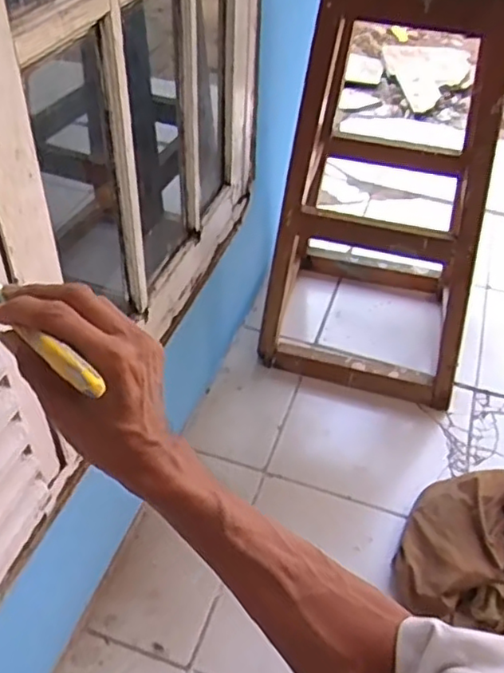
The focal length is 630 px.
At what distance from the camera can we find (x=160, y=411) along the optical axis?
16.57 inches

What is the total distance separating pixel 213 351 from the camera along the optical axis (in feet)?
3.933

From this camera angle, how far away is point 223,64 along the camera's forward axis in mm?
941

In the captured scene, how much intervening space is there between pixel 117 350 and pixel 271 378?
0.855 metres

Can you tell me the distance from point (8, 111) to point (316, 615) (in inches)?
16.46

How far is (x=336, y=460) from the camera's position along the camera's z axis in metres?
1.088

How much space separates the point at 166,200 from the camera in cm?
113.5

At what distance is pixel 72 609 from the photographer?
2.920 feet

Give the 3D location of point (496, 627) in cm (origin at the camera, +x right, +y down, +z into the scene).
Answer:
(33.5, 39.8, 87.9)

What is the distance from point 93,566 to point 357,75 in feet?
7.508

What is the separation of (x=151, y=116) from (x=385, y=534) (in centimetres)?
77.7

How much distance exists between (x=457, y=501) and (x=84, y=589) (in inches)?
22.30

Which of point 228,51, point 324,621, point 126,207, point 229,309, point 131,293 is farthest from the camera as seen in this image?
point 229,309

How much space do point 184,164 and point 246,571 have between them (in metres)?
0.628

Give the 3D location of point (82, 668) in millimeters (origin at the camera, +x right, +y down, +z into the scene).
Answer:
(-222, 434, 848)

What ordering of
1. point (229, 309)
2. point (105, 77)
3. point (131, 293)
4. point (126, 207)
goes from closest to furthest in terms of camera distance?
point (105, 77) < point (126, 207) < point (131, 293) < point (229, 309)

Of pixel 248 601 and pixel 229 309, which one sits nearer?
pixel 248 601

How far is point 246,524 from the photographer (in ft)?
1.329

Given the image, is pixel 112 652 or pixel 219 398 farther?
pixel 219 398

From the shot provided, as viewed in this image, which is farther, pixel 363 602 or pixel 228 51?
pixel 228 51

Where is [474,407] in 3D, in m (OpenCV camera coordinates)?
(0.420, 0.133, 1.193)

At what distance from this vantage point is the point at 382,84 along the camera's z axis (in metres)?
2.520

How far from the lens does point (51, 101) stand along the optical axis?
3.853 ft
